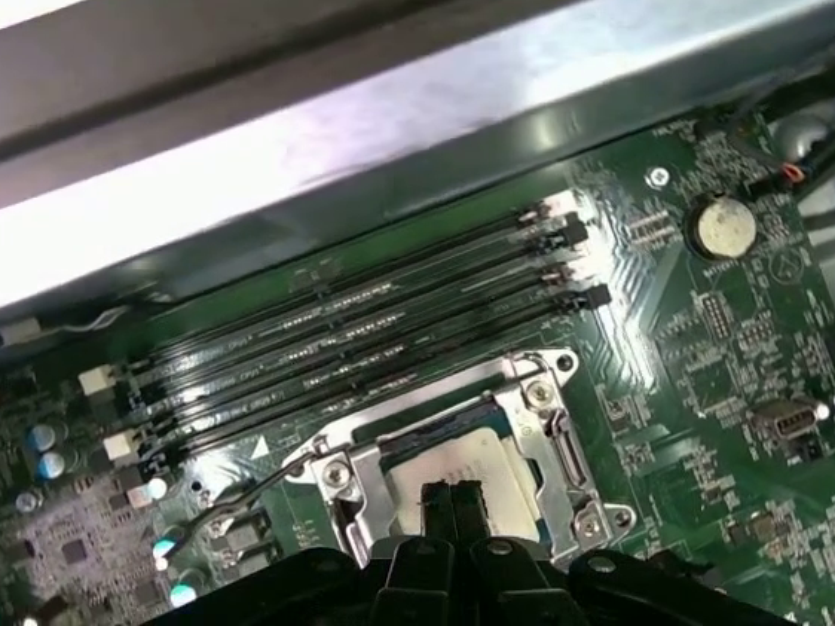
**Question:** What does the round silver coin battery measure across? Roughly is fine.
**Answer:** Roughly 2 cm.

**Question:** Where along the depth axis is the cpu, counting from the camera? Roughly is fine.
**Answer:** That's 18 cm.

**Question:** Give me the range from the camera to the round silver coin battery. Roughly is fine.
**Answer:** It's roughly 19 cm from the lens.

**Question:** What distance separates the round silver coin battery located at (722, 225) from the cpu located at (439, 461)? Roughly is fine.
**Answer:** ~12 cm

